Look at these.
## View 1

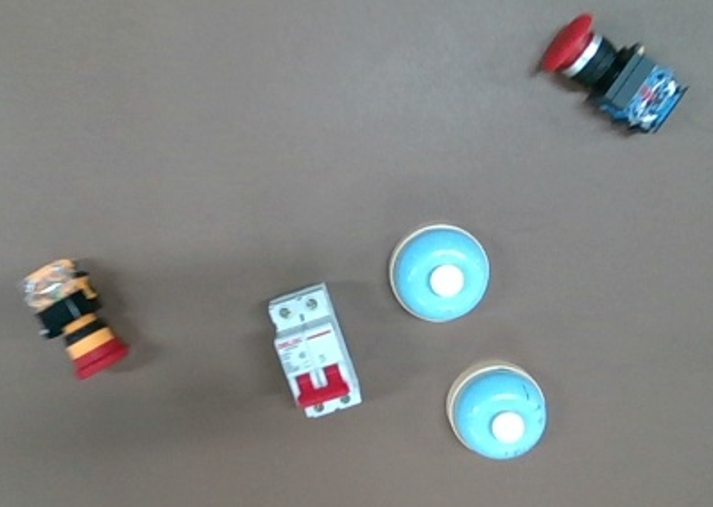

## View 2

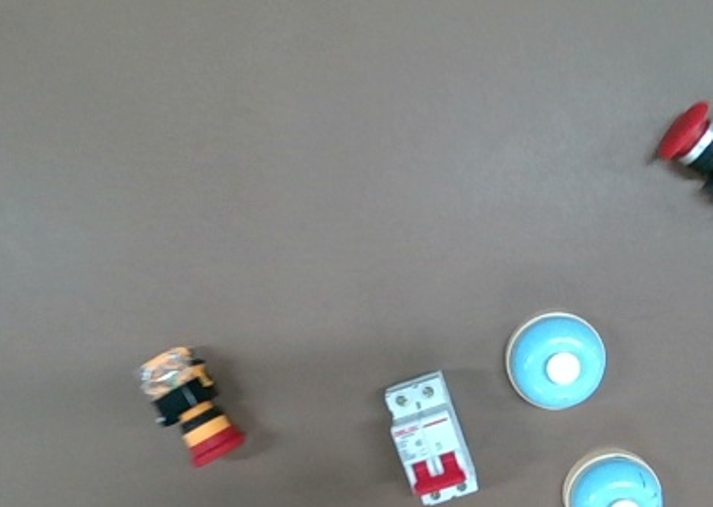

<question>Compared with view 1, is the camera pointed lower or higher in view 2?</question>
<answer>Higher.</answer>
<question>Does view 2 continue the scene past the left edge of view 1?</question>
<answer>Yes.</answer>
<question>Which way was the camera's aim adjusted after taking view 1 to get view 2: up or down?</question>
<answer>Up.</answer>
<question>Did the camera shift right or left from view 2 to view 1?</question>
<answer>Right.</answer>
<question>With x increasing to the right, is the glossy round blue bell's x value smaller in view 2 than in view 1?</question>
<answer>No.</answer>
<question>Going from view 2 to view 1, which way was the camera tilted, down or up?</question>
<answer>Down.</answer>
